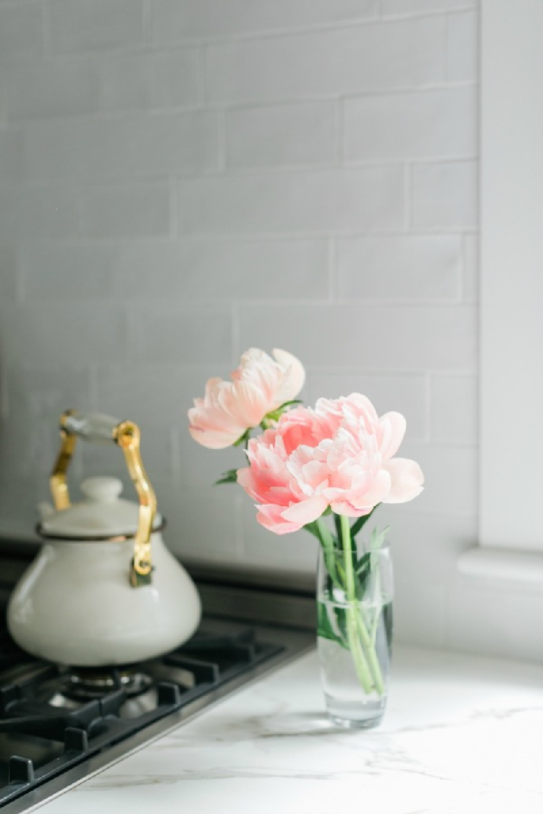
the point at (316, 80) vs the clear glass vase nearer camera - the clear glass vase
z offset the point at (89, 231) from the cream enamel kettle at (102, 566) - 0.29 m
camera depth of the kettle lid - 1.47 m
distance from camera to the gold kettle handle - 1.47 m
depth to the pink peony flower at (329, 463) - 1.23 m
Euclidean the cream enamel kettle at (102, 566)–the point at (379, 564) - 0.27 m
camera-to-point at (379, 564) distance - 1.34 m
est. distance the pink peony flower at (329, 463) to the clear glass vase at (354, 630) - 0.18 m
